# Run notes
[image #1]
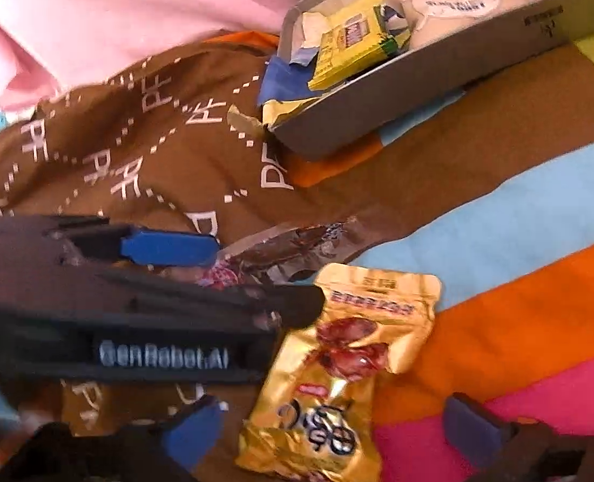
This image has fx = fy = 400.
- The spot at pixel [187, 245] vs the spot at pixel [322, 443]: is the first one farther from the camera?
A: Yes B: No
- A
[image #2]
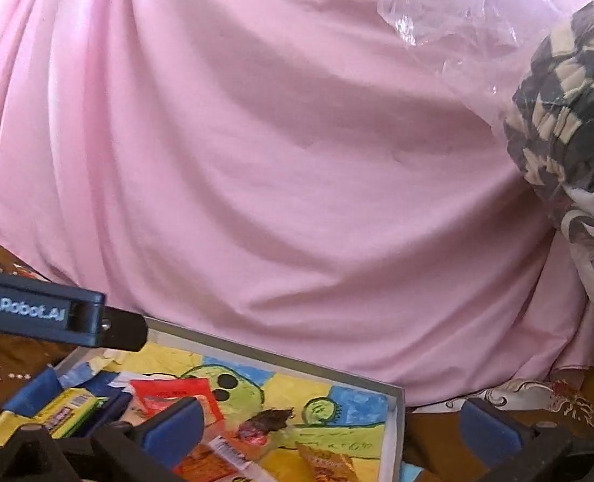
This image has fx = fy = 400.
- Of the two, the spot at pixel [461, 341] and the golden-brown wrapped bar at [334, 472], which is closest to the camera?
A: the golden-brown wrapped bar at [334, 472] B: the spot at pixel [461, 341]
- A
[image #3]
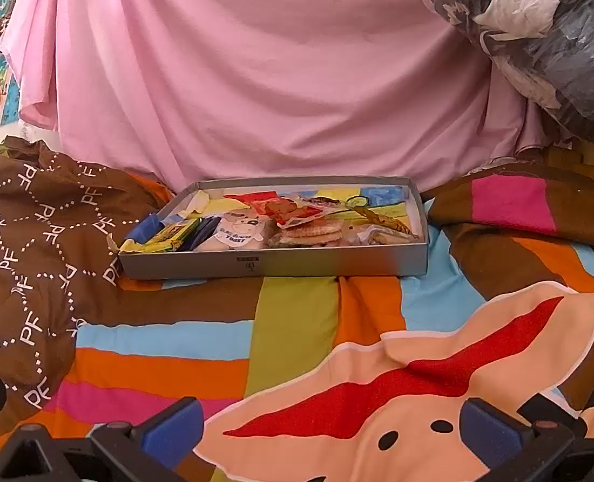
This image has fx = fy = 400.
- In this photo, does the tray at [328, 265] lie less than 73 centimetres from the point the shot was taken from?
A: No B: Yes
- B
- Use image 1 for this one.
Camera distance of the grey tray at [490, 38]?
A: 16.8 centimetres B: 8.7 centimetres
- A
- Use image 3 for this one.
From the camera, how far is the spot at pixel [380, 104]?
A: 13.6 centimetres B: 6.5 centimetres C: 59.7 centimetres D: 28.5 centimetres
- C
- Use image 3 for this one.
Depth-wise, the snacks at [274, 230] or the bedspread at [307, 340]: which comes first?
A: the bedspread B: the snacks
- A
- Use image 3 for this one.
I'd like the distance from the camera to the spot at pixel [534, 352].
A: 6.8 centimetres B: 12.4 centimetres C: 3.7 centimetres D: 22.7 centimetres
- D
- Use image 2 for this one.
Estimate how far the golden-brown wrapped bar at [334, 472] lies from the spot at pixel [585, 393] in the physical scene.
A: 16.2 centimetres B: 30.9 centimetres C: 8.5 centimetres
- B
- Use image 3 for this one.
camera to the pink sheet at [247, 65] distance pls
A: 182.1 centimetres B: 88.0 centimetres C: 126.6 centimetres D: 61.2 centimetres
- D
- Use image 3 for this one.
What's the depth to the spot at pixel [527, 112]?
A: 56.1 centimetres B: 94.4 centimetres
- A
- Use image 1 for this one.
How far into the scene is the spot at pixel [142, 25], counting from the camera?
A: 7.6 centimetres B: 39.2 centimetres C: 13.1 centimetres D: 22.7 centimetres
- B
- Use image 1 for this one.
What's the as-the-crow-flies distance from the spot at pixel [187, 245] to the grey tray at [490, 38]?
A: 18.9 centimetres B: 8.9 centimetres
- A
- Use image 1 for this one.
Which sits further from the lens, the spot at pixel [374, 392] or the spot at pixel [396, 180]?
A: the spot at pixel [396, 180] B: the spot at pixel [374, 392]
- A
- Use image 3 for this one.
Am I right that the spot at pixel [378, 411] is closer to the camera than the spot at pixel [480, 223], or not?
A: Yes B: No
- A
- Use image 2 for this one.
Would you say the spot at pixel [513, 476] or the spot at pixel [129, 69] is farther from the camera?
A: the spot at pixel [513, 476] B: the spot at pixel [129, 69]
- B
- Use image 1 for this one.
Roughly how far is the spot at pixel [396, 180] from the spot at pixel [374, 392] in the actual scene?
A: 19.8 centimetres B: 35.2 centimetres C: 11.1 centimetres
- C
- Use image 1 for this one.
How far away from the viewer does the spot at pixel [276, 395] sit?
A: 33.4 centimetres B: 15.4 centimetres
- B
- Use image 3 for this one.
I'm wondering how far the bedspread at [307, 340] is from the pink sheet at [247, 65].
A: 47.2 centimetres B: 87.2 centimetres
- A
